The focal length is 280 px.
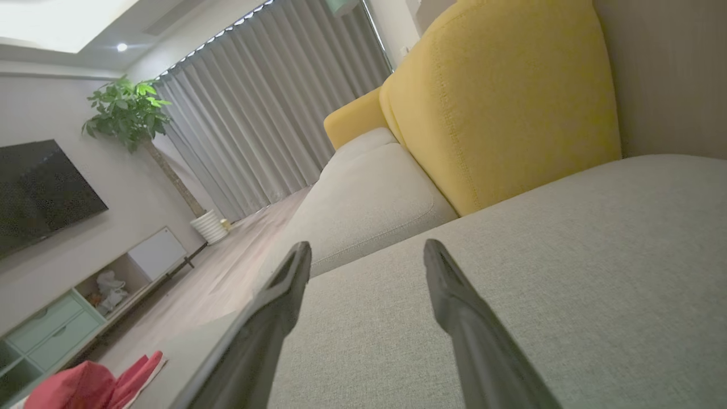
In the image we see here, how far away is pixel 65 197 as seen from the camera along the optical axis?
2.197 m

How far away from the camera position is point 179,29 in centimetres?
326.0

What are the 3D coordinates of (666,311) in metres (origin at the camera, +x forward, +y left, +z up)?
(0.189, -0.216, -0.061)

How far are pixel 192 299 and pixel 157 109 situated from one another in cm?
235.8

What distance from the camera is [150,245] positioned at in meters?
2.445

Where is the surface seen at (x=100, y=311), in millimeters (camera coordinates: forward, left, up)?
(2059, 2011, -643)

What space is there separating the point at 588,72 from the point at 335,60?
3.500 meters

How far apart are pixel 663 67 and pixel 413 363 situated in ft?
1.816

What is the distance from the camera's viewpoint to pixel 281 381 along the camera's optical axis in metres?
0.300

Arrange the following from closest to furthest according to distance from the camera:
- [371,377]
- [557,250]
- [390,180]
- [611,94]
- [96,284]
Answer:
1. [371,377]
2. [557,250]
3. [611,94]
4. [390,180]
5. [96,284]

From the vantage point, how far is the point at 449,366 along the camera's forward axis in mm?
229

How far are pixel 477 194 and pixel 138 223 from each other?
339.7cm

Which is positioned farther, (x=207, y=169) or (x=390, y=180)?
(x=207, y=169)

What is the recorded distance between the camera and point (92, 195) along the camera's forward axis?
2413 millimetres

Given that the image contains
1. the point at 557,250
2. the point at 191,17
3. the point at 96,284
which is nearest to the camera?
the point at 557,250

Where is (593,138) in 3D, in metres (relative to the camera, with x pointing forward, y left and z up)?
(0.489, -0.411, 0.158)

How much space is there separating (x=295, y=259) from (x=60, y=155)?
3429mm

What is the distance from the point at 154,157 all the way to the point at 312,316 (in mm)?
3772

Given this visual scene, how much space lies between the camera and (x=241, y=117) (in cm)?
365.4

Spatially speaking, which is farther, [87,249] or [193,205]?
[193,205]

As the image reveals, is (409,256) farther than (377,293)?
Yes

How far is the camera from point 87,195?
7.779ft

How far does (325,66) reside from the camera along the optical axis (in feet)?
11.184
